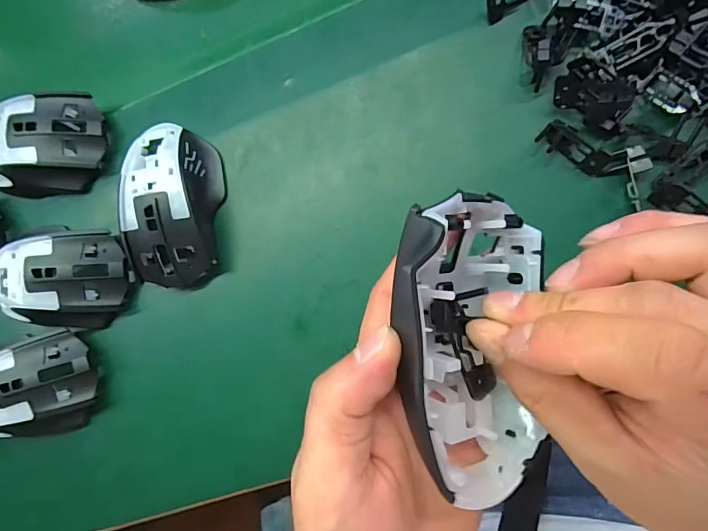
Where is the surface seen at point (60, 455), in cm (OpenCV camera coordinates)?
(-22.5, 14.5, 34.2)

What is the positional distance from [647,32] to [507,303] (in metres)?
0.211

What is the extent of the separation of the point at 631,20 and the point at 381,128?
0.521 feet

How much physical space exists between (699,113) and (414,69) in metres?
0.174

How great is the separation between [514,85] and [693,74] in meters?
0.096

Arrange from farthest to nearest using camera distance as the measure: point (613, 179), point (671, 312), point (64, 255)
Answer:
point (64, 255) → point (613, 179) → point (671, 312)

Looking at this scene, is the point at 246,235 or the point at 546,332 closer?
the point at 546,332

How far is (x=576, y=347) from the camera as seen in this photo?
0.134 m

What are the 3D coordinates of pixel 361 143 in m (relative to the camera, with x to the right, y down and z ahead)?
(0.005, -0.084, 0.314)

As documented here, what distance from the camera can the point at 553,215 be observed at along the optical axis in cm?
28.6

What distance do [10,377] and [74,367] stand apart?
43 mm

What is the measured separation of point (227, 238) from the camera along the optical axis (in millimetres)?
335

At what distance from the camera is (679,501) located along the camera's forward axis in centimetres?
15.3

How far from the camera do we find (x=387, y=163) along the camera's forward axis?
1.021 ft

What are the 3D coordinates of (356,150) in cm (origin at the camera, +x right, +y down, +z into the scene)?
(0.2, -8.0, 31.6)

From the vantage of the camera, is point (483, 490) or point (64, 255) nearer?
point (483, 490)

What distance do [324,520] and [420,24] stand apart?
30.0 cm

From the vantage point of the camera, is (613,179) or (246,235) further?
(246,235)

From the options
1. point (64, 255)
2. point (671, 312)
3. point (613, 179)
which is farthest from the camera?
point (64, 255)

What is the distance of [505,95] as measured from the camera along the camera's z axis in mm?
298

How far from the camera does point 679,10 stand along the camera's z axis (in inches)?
10.64

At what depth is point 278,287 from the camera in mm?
327

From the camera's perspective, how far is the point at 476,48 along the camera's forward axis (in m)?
0.304
